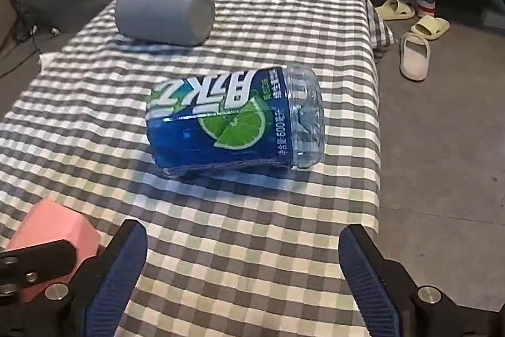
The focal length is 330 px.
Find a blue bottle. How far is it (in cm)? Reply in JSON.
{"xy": [242, 119], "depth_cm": 19.6}
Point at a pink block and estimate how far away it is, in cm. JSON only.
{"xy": [49, 220], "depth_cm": 16.6}
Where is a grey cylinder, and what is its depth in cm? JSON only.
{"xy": [177, 14], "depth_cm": 32.2}
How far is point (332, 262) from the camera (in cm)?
19.0
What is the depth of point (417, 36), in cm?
114.5
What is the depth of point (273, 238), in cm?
20.5
